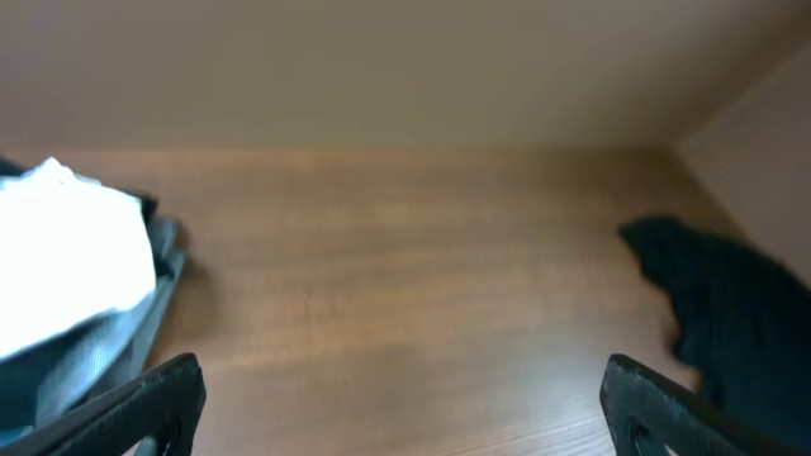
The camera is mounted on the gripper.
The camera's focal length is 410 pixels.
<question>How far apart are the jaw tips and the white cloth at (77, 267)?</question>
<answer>That's about 0.419 m.</answer>
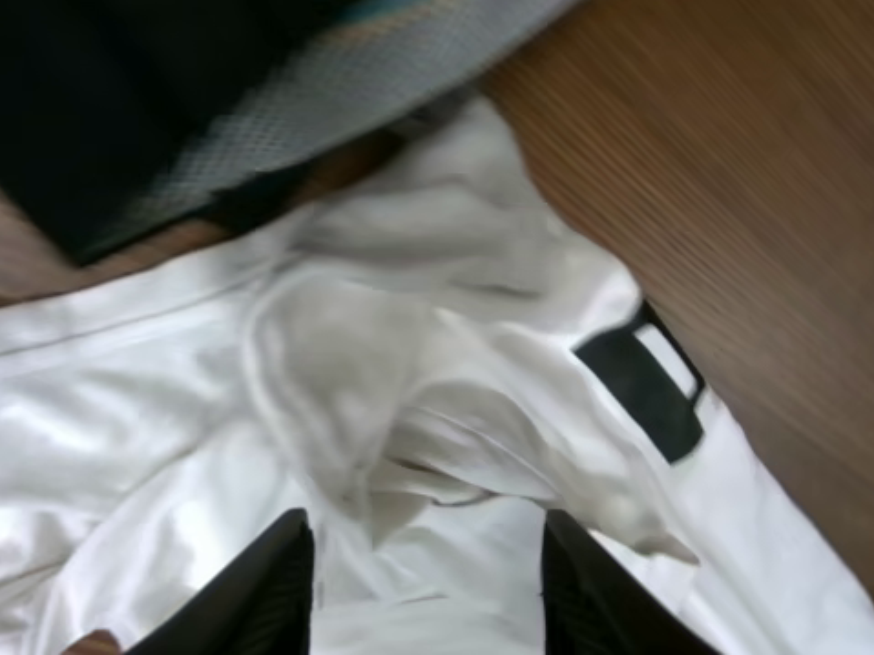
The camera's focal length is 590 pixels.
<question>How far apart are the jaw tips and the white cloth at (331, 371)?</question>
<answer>That's about 0.102 m.</answer>
